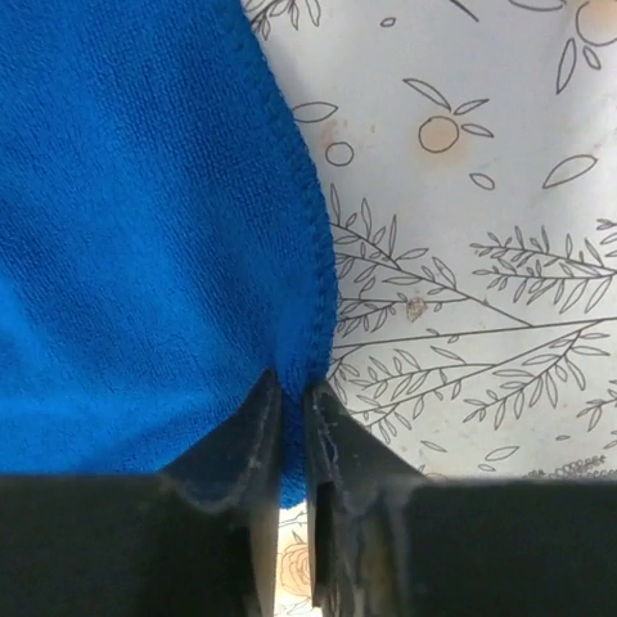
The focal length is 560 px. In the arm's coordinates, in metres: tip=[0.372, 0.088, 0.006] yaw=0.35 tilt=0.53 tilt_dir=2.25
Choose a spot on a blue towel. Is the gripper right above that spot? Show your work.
Blue towel: pixel (43, 257)
Where the gripper would land: (295, 374)
Offset right in the picture ≈ -0.070 m
Offset up in the picture ≈ 0.031 m
Picture right, in the arm's axes = (cos(yaw), sin(yaw)) = (cos(0.35), sin(0.35)) = (0.939, 0.343)
Picture up, in the arm's axes = (-sin(yaw), cos(yaw)) = (-0.343, 0.939)
Move = offset right × picture right + offset up × picture up = -0.070 × (0.939, 0.343) + 0.031 × (-0.343, 0.939) = (-0.076, 0.005) m
Target = tip + move = (0.372, 0.088) + (-0.076, 0.005) = (0.296, 0.093) m
Distance to move = √((-0.076)² + 0.005²) = 0.076 m
Lined up (within 0.02 m)? 0.076 ≥ 0.02, so no
